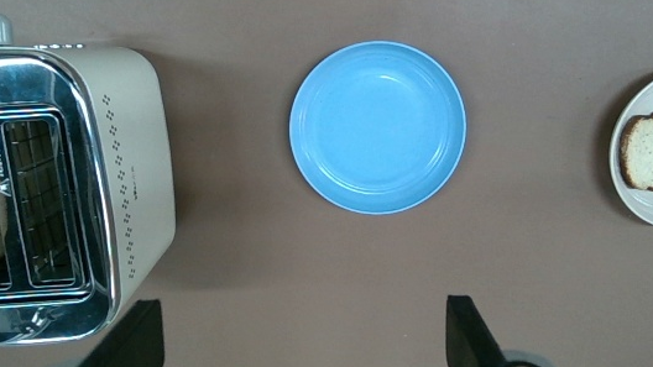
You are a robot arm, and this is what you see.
Question: What advance is still needed to bring the fingertips level with the toaster located at (43, 198), in m? Answer in a sentence.
Answer: The along-axis distance from the fingertips to the toaster located at (43, 198) works out to 0.229 m.

Question: For alignment with the blue plate located at (377, 129), what lateral step should the arm take, in m? Answer in a sentence.
Answer: Relative to the jaws, the side-to-side position of the blue plate located at (377, 129) is 0.055 m right.

Question: From the camera's perspective on the wrist, up or down to point at the blue plate located at (377, 129)? Answer in a sentence.
Answer: To aim directly at the blue plate located at (377, 129), the end effector must shift, in its own camera frame, up.

Question: to reach the toaster located at (43, 198) do the jaws go right?
Answer: No

Question: Along the gripper's forward direction, how far do the fingertips have left to the blue plate located at (377, 129), in m? Answer in a sentence.
Answer: In the pointing direction, the distance still to close between the jaws and the blue plate located at (377, 129) is 0.391 m.

